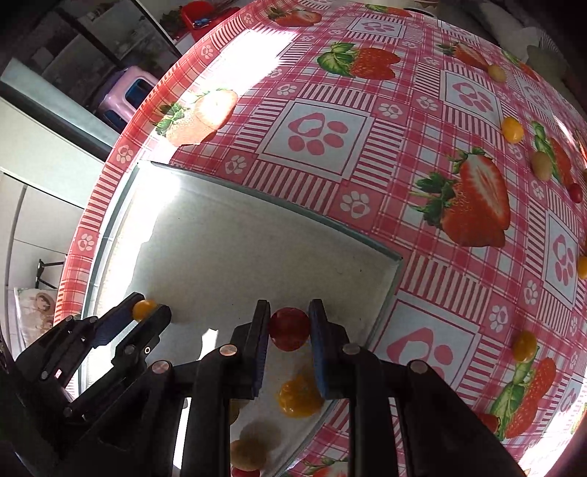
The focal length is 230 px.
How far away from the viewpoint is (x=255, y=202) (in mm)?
129

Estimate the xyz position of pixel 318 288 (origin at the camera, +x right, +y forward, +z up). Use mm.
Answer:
(18, 129, -22)

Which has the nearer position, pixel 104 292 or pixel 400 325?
pixel 400 325

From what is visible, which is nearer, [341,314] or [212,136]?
[341,314]

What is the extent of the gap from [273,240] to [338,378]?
0.308 ft

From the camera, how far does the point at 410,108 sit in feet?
0.458

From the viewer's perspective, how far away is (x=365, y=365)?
66 millimetres

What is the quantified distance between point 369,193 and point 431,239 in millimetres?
50

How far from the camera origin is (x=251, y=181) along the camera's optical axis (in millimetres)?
161

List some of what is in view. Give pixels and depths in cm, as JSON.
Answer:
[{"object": "red cherry tomato", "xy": [288, 329], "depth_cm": 11.0}, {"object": "pink strawberry-print cloth", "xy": [403, 109], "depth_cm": 14.1}, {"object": "orange fruit", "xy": [143, 309], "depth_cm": 14.0}]

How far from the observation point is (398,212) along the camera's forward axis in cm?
12.9

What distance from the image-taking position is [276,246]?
0.141m

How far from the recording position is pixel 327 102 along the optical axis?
16.0 cm

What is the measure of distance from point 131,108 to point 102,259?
1.251m

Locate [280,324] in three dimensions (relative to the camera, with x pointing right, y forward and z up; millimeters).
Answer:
(-4, 111, -38)

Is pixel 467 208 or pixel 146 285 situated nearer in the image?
pixel 467 208

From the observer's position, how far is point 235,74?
19.4cm

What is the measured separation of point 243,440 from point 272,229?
154 millimetres
